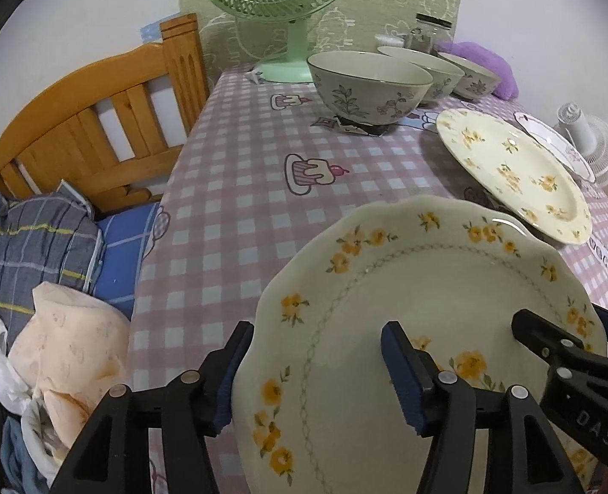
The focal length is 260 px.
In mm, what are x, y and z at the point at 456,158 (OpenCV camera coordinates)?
(122, -73, 176)

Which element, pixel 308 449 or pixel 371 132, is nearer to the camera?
pixel 308 449

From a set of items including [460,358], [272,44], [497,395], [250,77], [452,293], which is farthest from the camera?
[272,44]

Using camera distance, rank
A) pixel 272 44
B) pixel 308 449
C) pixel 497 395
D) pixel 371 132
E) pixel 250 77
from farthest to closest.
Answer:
pixel 272 44 → pixel 250 77 → pixel 371 132 → pixel 308 449 → pixel 497 395

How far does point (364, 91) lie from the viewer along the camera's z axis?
0.185 metres

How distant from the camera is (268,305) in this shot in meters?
0.103

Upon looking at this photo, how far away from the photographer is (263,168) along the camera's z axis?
0.215 m

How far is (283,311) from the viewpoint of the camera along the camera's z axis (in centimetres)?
10.6

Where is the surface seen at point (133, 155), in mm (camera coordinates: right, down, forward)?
(-456, -247, 562)

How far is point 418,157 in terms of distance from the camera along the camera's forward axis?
22.8 centimetres

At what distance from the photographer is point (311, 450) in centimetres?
8.5

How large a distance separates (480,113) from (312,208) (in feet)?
0.863

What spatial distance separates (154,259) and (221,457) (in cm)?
13.2

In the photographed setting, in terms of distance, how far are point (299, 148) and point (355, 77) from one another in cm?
8.4

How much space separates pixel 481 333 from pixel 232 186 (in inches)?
8.07

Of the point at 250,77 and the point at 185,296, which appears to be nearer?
the point at 185,296

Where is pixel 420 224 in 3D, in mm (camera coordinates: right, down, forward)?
(69, -14, 143)

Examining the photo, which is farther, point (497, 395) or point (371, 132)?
point (371, 132)

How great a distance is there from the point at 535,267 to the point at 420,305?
92 millimetres

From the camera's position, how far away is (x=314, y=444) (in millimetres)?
87

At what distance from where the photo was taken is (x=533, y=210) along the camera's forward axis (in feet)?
0.476

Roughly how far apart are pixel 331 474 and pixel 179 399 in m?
0.074

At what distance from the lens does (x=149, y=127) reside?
0.501 meters
